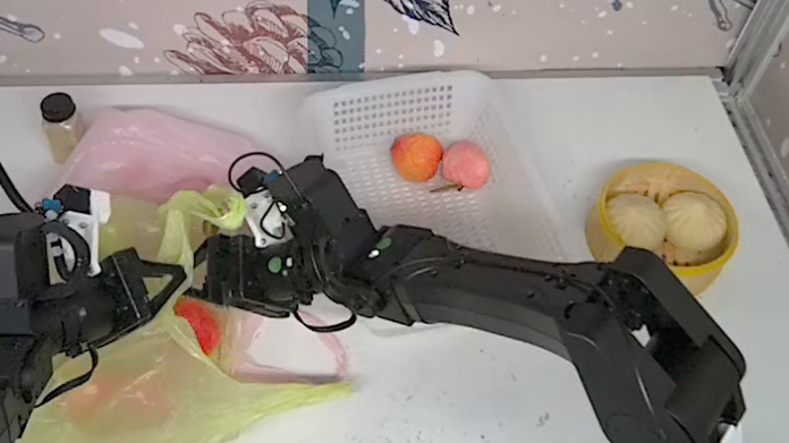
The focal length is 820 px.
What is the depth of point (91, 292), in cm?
72.4
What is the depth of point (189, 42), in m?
1.24
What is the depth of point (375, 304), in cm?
71.0
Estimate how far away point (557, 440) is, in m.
0.88
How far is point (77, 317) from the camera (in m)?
0.71
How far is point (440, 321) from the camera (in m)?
0.67
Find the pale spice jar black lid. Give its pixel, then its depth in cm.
(58, 109), 106.8 cm
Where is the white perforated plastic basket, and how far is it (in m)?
(354, 120), 1.103 m
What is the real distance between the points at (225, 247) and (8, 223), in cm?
22.0
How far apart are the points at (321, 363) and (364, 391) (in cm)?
6.1
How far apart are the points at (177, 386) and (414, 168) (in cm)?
42.5
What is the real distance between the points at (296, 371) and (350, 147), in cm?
32.5
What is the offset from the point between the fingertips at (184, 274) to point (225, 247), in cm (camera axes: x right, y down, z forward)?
4.2, -2.8, -0.8
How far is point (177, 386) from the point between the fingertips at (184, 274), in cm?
10.8
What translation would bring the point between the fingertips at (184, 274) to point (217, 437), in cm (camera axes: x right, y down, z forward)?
3.7, 15.0, -3.9
